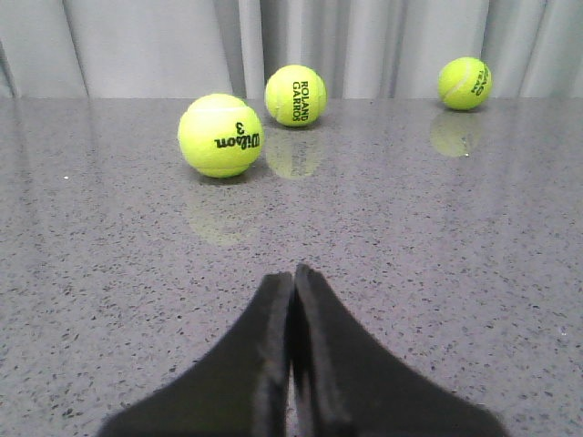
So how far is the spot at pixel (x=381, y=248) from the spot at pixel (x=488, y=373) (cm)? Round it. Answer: 10cm
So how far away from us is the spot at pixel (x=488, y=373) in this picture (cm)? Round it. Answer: 20cm
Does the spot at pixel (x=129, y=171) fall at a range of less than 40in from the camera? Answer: yes
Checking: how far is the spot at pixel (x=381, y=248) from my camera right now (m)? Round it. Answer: 0.28m
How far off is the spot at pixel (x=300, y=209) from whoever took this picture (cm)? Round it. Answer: 33cm
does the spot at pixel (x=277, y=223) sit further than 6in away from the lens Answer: yes
